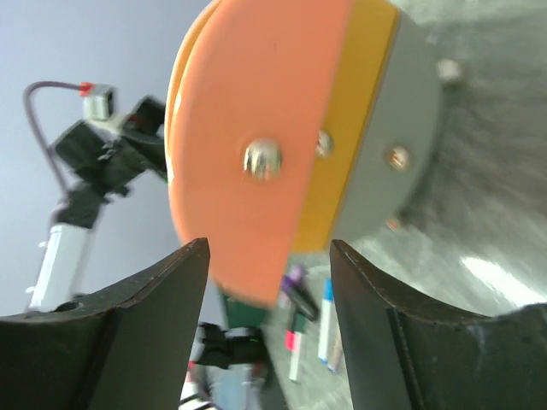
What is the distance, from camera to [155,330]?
0.087 metres

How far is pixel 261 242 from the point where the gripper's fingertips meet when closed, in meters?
0.062

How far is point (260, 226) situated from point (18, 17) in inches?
31.95

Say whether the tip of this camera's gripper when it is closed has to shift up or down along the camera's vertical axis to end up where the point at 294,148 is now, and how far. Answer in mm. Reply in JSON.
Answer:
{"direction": "up", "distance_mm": 49}

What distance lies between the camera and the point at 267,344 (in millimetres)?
744

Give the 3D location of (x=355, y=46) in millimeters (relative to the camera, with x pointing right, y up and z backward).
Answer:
(58, 120, -255)

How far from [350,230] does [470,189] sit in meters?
0.111

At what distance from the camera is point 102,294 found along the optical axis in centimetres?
8.6

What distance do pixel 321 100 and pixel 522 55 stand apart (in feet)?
0.634

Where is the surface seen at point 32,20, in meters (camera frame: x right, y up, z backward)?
(-0.512, 0.380, -0.690)

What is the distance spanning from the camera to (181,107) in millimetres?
165

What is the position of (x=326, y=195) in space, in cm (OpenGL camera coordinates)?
(4.2, 0.7, -30.4)

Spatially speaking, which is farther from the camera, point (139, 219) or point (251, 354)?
point (139, 219)

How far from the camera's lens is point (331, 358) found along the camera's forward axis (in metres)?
0.474

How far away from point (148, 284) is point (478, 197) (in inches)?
11.13

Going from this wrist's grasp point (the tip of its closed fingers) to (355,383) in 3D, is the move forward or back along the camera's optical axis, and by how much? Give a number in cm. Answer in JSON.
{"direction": "back", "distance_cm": 5.2}

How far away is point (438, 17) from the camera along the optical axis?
1.131 feet

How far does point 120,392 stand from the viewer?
7.3 centimetres

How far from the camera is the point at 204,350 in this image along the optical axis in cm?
71.6

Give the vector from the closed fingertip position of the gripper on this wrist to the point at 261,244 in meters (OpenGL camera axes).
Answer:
(-0.006, -0.008, -0.062)

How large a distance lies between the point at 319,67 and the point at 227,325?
68.6cm

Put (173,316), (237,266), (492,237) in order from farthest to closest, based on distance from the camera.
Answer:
(492,237) → (237,266) → (173,316)

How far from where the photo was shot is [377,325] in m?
0.073

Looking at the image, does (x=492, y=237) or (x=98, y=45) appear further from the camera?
(x=98, y=45)

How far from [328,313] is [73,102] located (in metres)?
0.720

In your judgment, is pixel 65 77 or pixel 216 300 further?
pixel 216 300

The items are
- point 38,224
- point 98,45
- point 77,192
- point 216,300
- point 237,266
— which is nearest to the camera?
point 237,266
